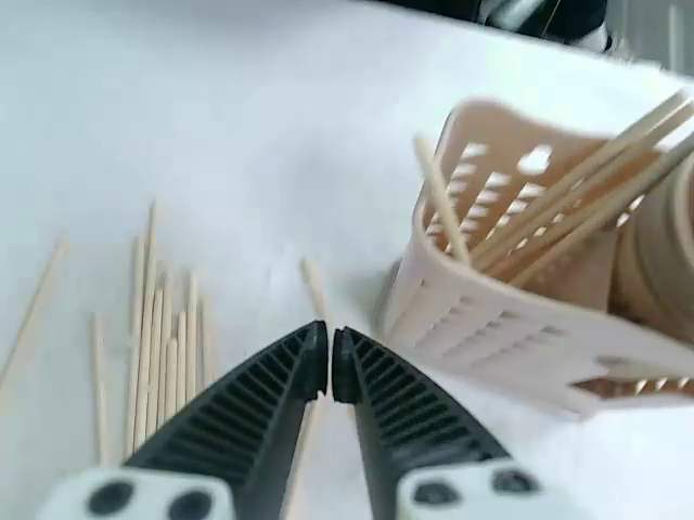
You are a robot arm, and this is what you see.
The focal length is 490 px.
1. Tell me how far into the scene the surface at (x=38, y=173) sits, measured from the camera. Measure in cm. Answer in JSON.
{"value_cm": 34.0}
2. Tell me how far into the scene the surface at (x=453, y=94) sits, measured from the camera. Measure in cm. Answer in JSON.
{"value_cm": 40.3}
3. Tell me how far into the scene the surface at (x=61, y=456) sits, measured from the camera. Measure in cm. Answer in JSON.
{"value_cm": 26.6}
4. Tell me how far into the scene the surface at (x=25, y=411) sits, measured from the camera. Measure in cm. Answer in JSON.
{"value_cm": 27.3}
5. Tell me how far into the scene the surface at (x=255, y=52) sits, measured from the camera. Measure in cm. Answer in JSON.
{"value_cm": 40.8}
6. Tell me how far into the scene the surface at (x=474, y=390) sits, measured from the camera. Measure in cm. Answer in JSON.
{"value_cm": 29.9}
